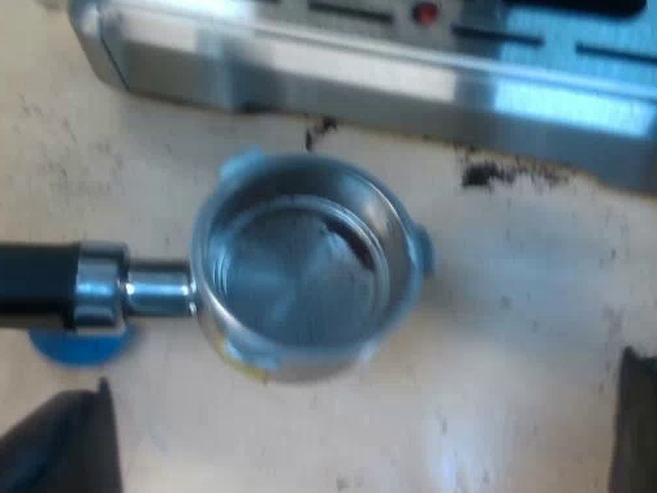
Okay, the surface at (116, 171) versus the surface at (375, 24): which one's closer to the camera? Reply in plain English.
Between the surface at (116, 171) and the surface at (375, 24), the one closer to the camera is the surface at (375, 24).

Need depth of the surface at (42, 386) from the camera. [centimeters] Round it. Reply in plain English.
The distance between the lens and the surface at (42, 386) is 38 cm.

which one is more distant the surface at (161, 237) or the worktop at pixel (508, 377)
Reply in plain English.
In this photo, of the surface at (161, 237) and the worktop at pixel (508, 377), the more distant one is the surface at (161, 237).

